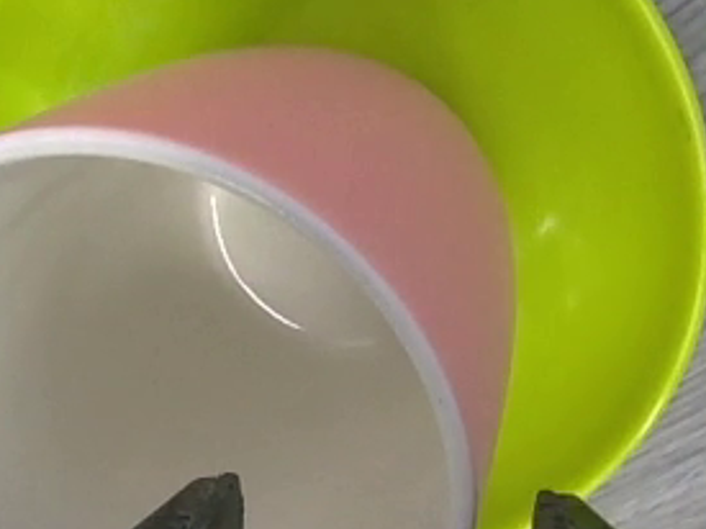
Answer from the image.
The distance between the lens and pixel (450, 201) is 152 millimetres.
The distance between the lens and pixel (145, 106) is 130 millimetres.
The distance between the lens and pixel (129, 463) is 178 millimetres.
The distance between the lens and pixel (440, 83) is 209 millimetres.
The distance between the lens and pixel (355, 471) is 191 millimetres.
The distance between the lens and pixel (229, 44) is 217 millimetres.
